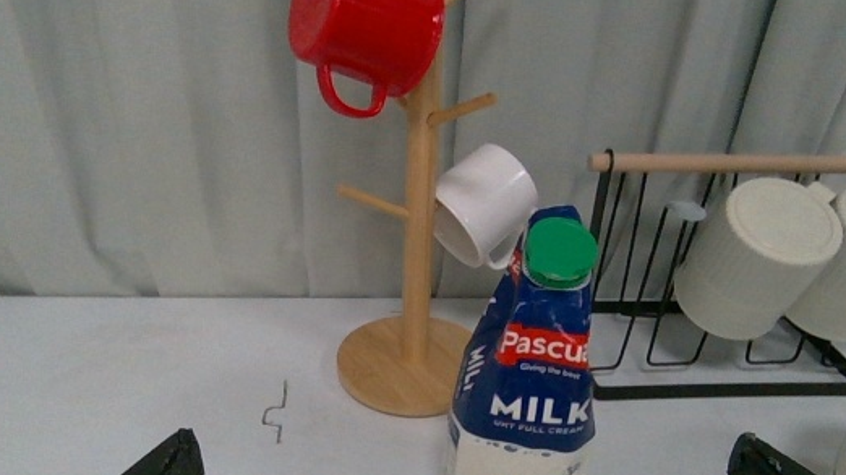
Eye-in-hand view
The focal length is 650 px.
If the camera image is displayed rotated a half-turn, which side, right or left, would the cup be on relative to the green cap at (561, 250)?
Right.
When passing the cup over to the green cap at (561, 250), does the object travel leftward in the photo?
No.
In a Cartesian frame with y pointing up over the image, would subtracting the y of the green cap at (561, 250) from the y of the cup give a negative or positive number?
Positive.
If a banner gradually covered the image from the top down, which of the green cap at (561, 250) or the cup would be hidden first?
The cup.
